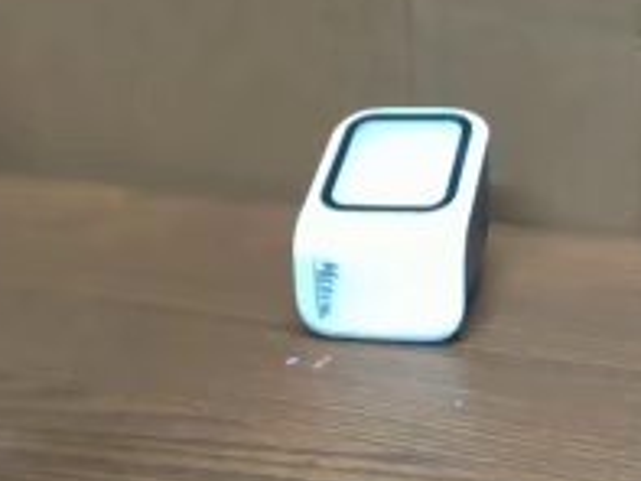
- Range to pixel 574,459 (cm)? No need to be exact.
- Looks like 43 centimetres.
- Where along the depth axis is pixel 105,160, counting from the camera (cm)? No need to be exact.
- 84 centimetres from the camera.
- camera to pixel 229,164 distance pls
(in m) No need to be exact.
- It's 0.78 metres away.
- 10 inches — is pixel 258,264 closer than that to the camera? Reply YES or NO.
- NO
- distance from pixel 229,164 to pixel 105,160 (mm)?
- Roughly 119 millimetres in a straight line.
